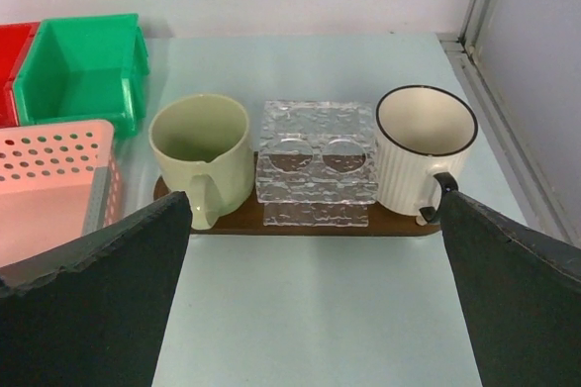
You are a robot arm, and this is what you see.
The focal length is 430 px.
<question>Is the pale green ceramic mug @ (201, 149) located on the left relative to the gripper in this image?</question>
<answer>yes</answer>
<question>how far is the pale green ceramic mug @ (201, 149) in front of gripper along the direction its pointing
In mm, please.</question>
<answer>190</answer>
